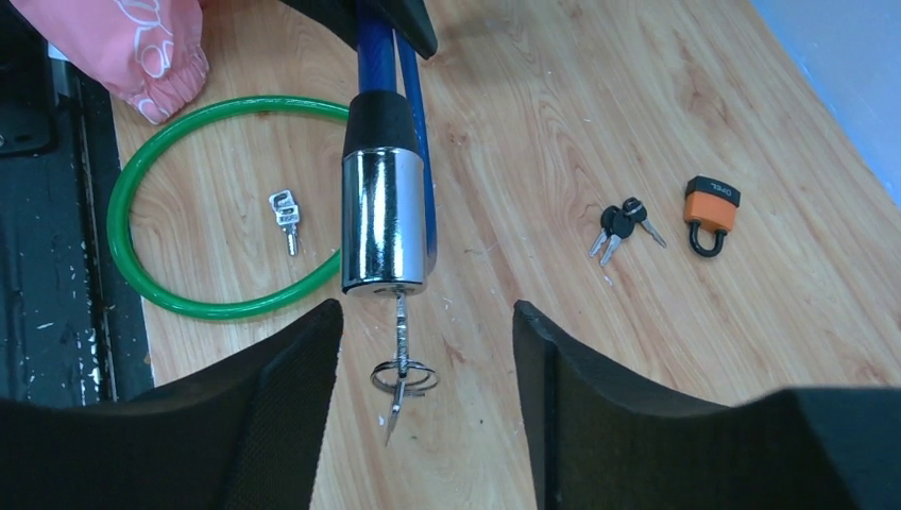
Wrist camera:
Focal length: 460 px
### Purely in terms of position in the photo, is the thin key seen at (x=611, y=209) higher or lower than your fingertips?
higher

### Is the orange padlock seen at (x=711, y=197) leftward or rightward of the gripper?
right

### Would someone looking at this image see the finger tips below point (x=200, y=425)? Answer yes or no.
no

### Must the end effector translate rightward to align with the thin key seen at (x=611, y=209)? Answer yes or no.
yes

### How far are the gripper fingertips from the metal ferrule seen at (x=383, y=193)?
4.4 cm

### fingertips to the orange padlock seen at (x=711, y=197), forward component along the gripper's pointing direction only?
22.6 cm

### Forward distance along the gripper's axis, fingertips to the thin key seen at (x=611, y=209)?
21.1 cm

